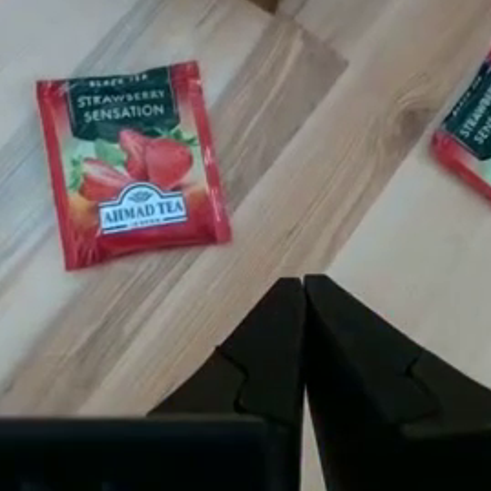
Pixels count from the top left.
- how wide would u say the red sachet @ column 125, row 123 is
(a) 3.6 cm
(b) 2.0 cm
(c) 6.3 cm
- c
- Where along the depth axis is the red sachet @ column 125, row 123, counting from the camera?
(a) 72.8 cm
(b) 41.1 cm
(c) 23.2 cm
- c
